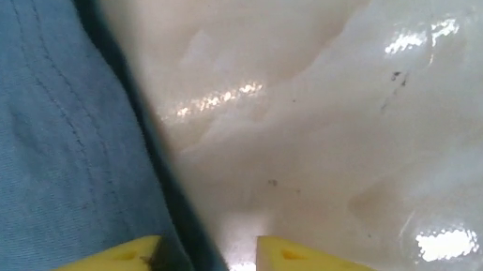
Prompt: How long is a straight line from the fingertips to the blue cloth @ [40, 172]?
1) 3 cm
2) 2 cm
3) 5 cm
Response: 3

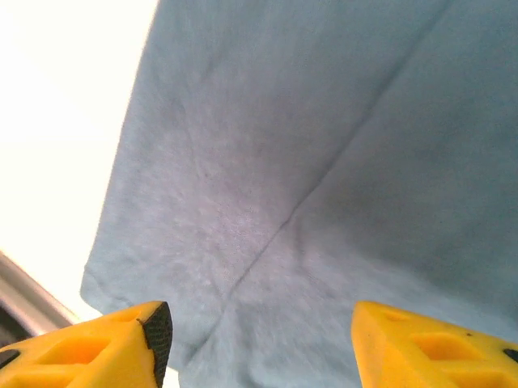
Prompt: How long is a straight line from the fingertips to the cloth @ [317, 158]?
1) 3 cm
2) 11 cm
3) 2 cm
4) 6 cm
Response: 4

